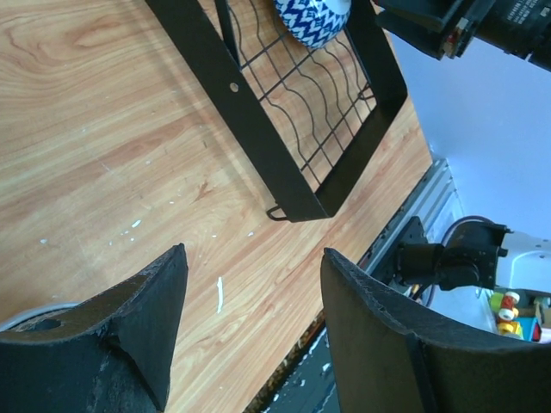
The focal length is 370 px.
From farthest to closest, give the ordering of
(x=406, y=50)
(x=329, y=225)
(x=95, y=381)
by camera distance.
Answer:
(x=406, y=50) > (x=329, y=225) > (x=95, y=381)

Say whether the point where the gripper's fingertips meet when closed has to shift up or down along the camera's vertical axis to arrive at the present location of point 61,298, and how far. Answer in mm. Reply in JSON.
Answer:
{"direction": "down", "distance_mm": 47}

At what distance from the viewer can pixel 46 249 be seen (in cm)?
25.4

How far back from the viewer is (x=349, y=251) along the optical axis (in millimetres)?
513

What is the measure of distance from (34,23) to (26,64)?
33 mm

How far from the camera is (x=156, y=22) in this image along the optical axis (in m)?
0.336

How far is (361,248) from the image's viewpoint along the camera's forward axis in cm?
53.5

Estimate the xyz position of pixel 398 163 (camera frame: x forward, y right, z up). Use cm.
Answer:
(64.4, 20.8, 7.4)

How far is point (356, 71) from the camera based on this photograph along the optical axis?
0.573 meters

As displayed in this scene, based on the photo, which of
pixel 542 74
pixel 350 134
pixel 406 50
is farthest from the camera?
pixel 406 50

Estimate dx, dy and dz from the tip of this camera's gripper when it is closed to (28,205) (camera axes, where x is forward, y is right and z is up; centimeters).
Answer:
(9.9, -16.2, 2.0)

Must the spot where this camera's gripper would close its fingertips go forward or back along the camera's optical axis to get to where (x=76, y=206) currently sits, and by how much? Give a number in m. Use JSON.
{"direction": "forward", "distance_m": 0.121}

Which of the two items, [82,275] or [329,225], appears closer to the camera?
[82,275]

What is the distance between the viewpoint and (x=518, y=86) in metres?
0.664

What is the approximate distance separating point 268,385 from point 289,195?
0.205 metres

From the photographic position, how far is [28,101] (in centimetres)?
25.5

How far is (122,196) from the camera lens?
11.68 inches

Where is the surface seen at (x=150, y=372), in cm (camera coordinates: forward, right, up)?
(9.3, -3.2, -4.2)

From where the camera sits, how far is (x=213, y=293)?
0.349 meters

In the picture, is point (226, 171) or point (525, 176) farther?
point (525, 176)

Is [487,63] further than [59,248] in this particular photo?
Yes

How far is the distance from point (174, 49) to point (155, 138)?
92 millimetres

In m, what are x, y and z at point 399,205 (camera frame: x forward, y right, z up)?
(0.629, 0.205, 0.002)

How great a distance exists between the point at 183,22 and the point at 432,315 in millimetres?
296

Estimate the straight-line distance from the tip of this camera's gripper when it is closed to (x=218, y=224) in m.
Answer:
0.217

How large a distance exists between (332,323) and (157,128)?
0.856ft

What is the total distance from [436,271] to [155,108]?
42.9cm
